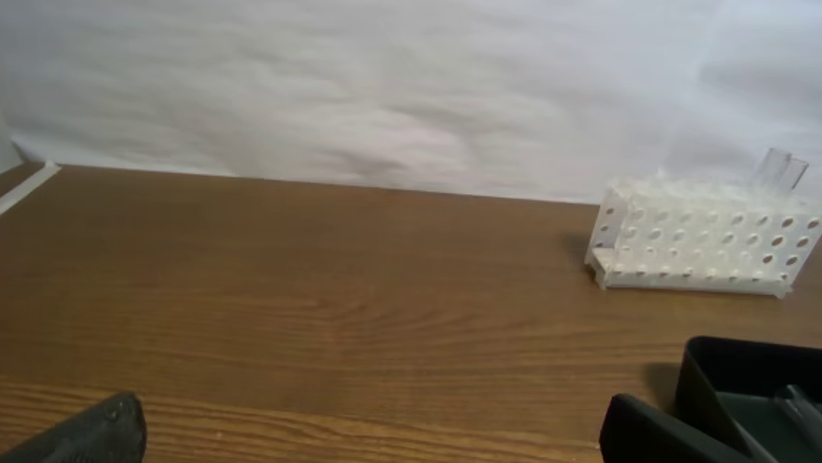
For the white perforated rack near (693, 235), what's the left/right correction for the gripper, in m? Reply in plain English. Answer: The arm's lateral step to align the jaws with the white perforated rack near (693, 235) is 0.272 m to the right.
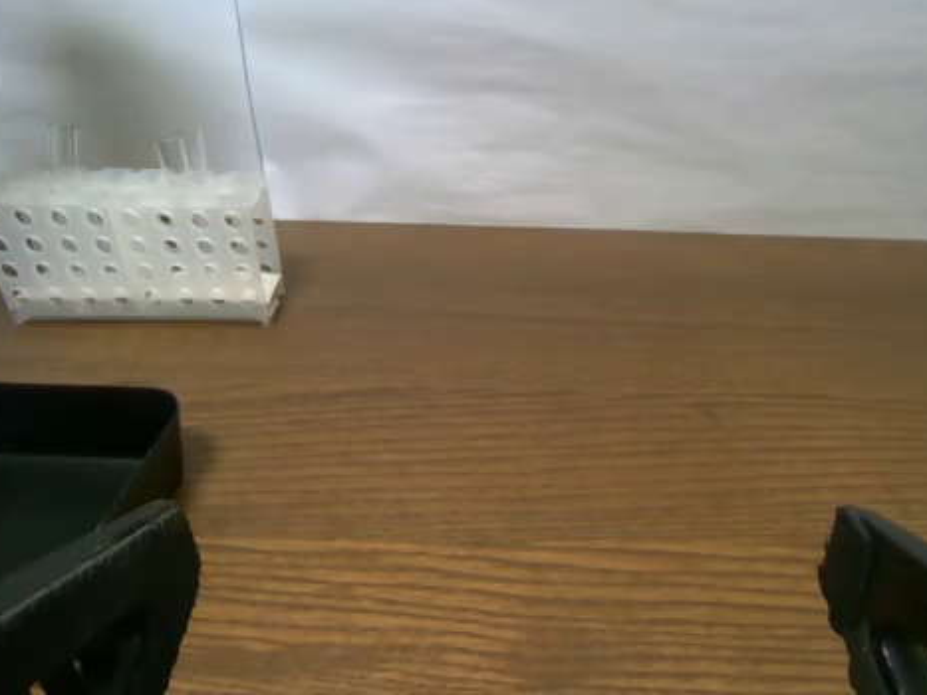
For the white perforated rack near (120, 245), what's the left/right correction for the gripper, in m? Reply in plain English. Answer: The arm's lateral step to align the jaws with the white perforated rack near (120, 245) is 0.264 m to the left.
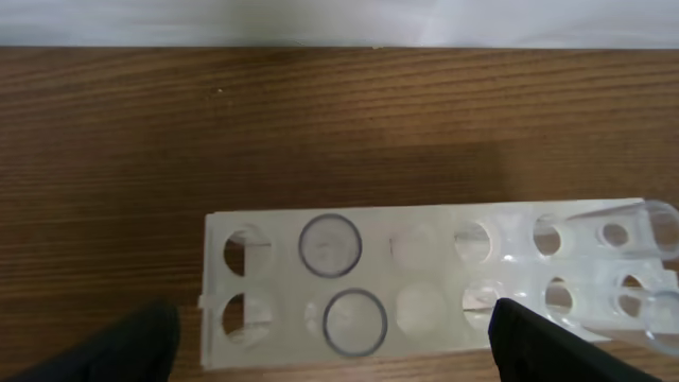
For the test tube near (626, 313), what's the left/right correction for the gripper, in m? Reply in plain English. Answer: The arm's lateral step to align the jaws with the test tube near (626, 313) is 0.113 m to the right.
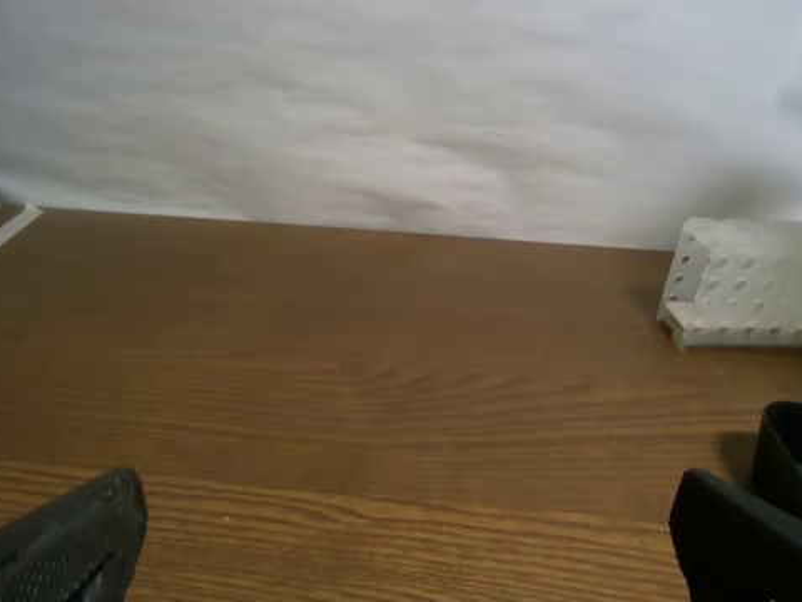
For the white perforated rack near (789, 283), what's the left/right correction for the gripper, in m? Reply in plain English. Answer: The arm's lateral step to align the jaws with the white perforated rack near (789, 283) is 0.281 m to the right.
